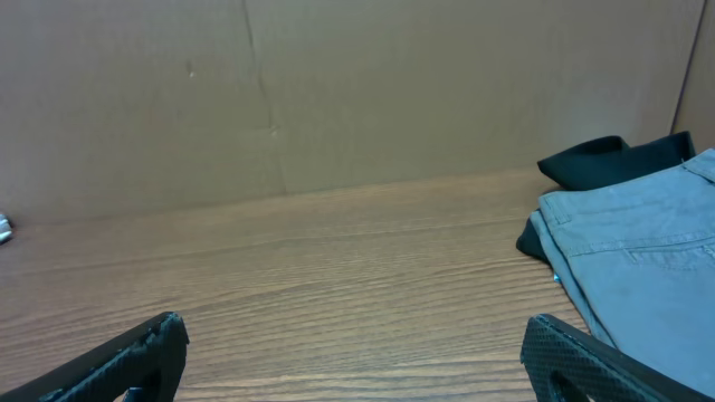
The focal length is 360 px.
The estimated depth of point x=182, y=241 from the camera is 53.7cm.
In camera coordinates, the cardboard wall seen at x=334, y=91 has a depth of 56.4cm.
Comparing point x=410, y=323 with point x=607, y=78, the nearer to the camera is point x=410, y=323.
From the camera's viewpoint, the farther of point x=582, y=340 and point x=456, y=41 is point x=456, y=41.
From the viewpoint of this photo, point x=77, y=78 is 53.9cm away.
In this image, the depth of point x=79, y=143 is roughly 58.5cm.
Taking depth into account, point x=456, y=41 and the cardboard wall seen at x=334, y=91 are 19.6cm apart.
